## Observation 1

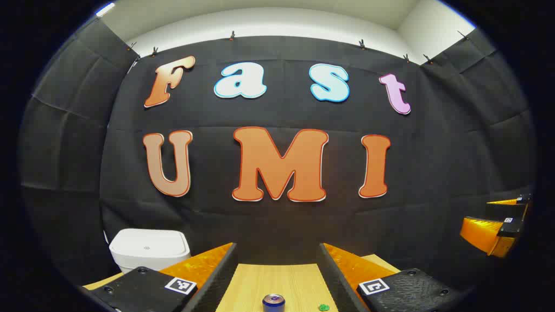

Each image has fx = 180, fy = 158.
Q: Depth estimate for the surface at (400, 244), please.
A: That's 10.2in.
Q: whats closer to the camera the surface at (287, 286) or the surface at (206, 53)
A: Should be the surface at (287, 286).
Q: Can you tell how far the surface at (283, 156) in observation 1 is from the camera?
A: 10.1in or so.
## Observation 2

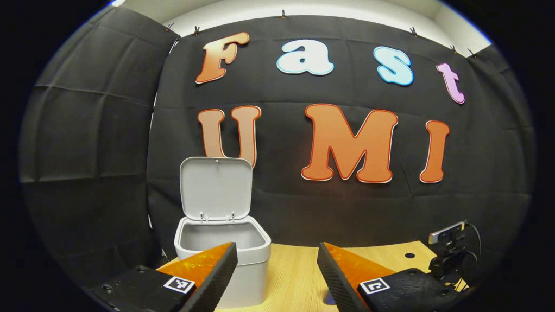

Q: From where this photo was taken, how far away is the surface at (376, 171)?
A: Maybe 24.8in.
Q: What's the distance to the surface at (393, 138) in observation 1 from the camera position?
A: Somewhere near 10.5in.
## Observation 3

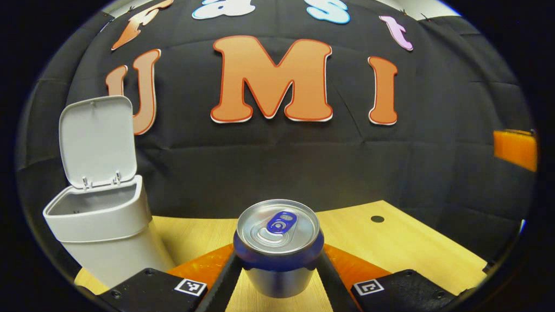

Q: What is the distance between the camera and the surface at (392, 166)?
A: 24.5in.
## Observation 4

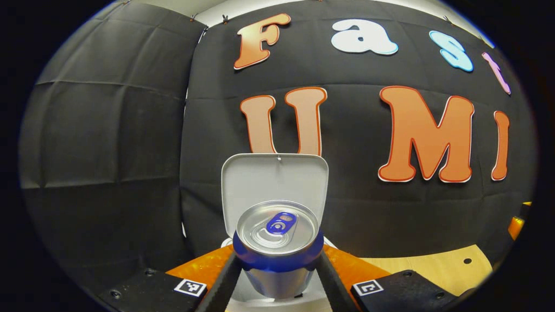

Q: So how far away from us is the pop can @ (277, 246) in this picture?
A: About 3.7in.
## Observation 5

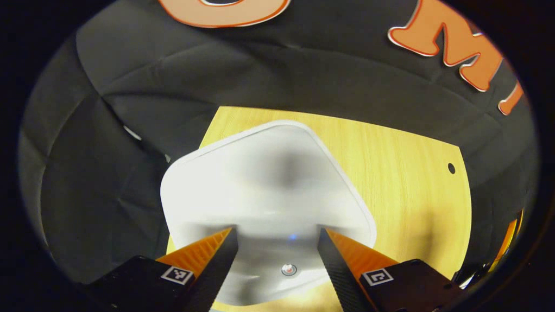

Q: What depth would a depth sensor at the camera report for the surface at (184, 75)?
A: Around 14.8in.
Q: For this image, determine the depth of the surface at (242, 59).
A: 13.2in, roughly.
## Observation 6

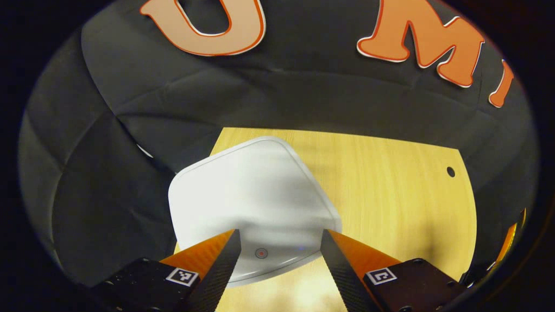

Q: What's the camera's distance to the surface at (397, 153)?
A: Estimated at 20.4in.
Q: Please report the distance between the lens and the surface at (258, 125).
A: It's 22.8in away.
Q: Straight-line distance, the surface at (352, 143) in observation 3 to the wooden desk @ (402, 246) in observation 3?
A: About 17.7in, straight-line.
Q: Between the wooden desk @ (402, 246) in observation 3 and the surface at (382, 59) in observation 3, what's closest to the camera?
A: That would be the wooden desk @ (402, 246) in observation 3.
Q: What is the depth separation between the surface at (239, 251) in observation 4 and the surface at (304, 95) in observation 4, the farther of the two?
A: I'd say 16.5in.
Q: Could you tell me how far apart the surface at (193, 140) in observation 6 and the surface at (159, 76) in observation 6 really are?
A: Roughly 13.9in in a straight line.
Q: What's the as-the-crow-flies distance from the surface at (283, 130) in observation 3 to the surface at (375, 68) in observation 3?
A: They're about 17.5in apart.
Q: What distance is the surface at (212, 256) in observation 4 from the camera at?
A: About 4.1in from the camera.
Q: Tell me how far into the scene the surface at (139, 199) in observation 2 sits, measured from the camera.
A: It's about 26.2in away.
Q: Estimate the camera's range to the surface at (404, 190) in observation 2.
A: Estimated at 24.1in.
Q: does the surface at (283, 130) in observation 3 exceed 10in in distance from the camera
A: Yep
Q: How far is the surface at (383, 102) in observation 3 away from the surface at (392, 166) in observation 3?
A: roughly 12.0in
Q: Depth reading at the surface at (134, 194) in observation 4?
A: About 19.2in.
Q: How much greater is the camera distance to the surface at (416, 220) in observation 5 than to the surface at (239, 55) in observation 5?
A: Roughly 2.4in.
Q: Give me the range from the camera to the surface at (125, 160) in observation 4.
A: Estimated at 18.2in.
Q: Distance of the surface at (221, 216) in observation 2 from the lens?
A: About 19.3in from the camera.
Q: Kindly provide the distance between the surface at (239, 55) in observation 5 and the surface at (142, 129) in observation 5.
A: Around 20.3in, point to point.
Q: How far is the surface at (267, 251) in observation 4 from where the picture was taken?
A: It's roughly 3.6in from the lens.
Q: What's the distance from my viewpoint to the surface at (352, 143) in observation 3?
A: It's 23.2in away.
